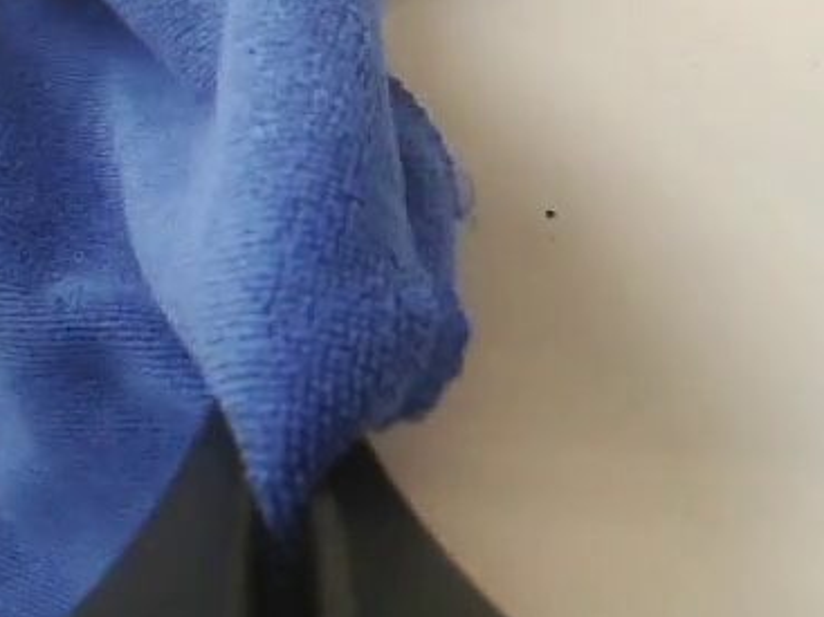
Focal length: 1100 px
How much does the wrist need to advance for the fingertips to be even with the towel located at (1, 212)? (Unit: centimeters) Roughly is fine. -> 6 centimeters
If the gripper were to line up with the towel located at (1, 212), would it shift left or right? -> left
